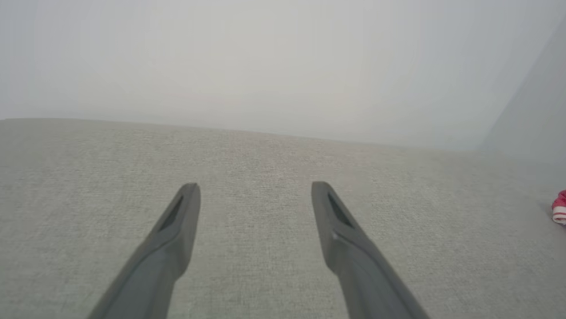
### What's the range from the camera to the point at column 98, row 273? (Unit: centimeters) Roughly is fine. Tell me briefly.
Along the camera's viewing axis, the point at column 98, row 273 is 19 centimeters out.

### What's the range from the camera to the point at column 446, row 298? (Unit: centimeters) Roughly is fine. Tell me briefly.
Along the camera's viewing axis, the point at column 446, row 298 is 22 centimeters out.

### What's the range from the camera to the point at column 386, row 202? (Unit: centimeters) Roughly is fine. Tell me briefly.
Along the camera's viewing axis, the point at column 386, row 202 is 29 centimeters out.

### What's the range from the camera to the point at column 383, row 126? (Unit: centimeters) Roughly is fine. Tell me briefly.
Along the camera's viewing axis, the point at column 383, row 126 is 63 centimeters out.

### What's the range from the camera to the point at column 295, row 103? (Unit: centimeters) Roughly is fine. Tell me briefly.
Along the camera's viewing axis, the point at column 295, row 103 is 54 centimeters out.

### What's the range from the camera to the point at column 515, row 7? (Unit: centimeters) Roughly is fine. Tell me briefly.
Along the camera's viewing axis, the point at column 515, row 7 is 55 centimeters out.

